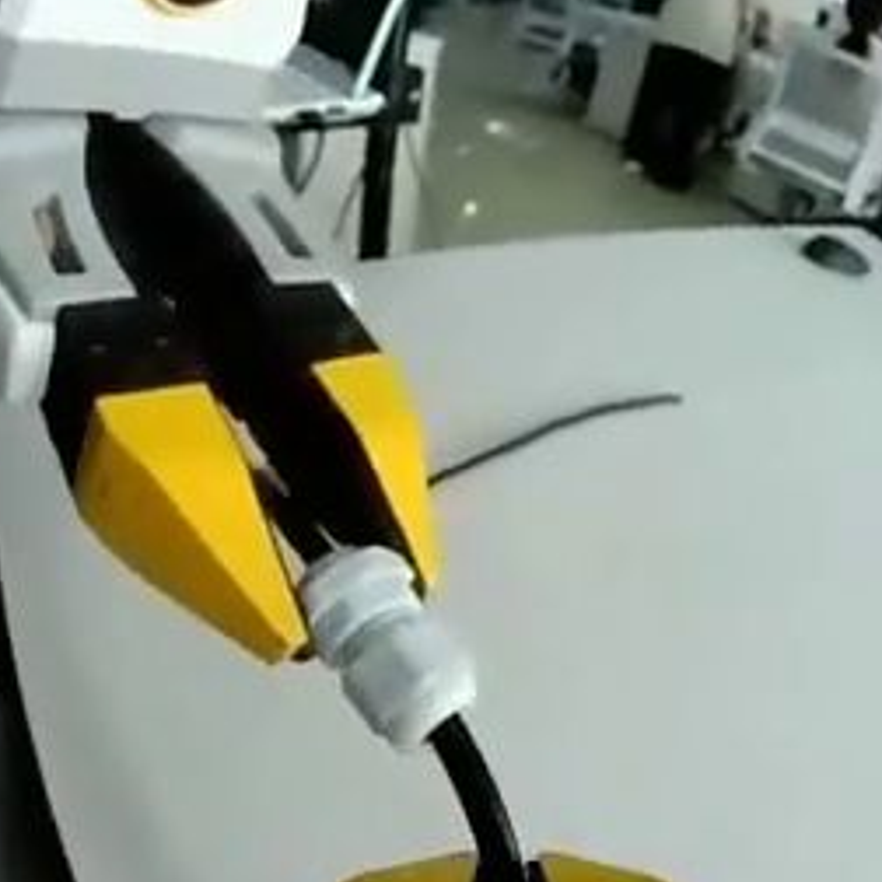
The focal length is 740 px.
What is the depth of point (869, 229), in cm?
243.3
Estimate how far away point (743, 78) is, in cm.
299.1
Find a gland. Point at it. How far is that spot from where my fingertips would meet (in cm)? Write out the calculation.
Where the fingertips would meet: at (504, 839), depth ≈ 12.5 cm
Gland: at (379, 642), depth ≈ 11.1 cm
Forward = object depth - fingertip depth = 11.1 - 12.5 = -1.4 cm
Right of the fingertips ≈ -2.0 cm
Down from the fingertips ≈ -4.0 cm
Distance = sqrt(forward^2 + right^2 + down^2) = sqrt((-1.4)^2 + (-2.0)^2 + (-4.0)^2) = 4.7 cm
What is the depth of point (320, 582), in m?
0.114
